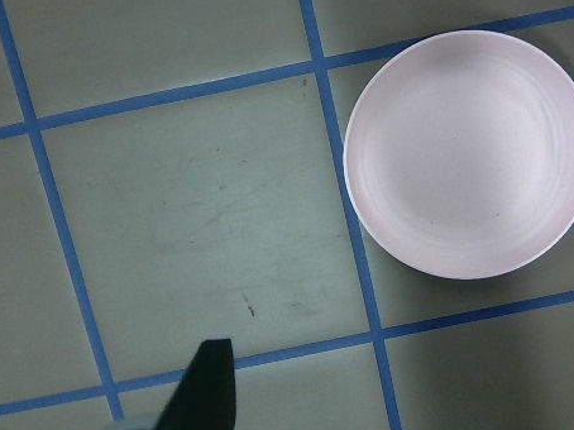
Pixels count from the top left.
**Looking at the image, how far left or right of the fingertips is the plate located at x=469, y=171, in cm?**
right: 7.7 cm

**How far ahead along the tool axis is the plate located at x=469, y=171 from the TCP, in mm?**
330 mm

